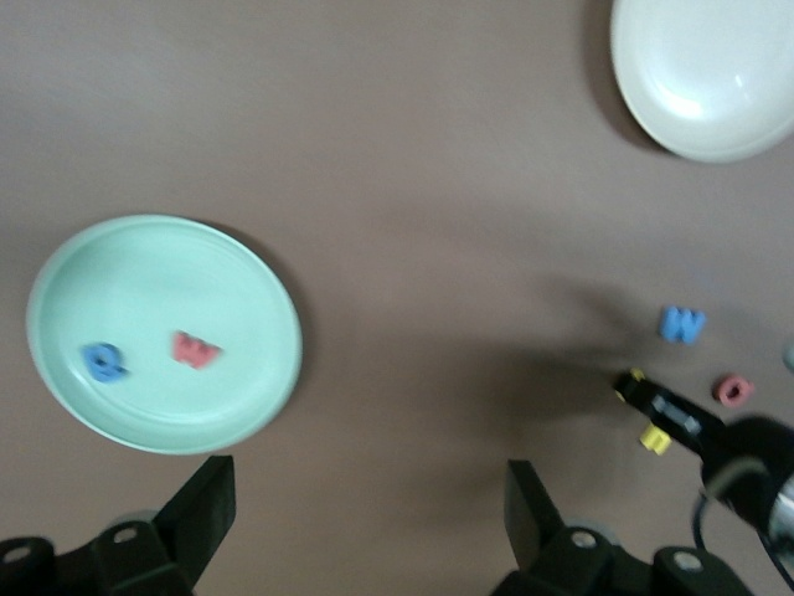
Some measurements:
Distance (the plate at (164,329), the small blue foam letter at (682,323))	0.469 meters
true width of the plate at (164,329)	0.204 meters
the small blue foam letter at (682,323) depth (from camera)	0.457 meters
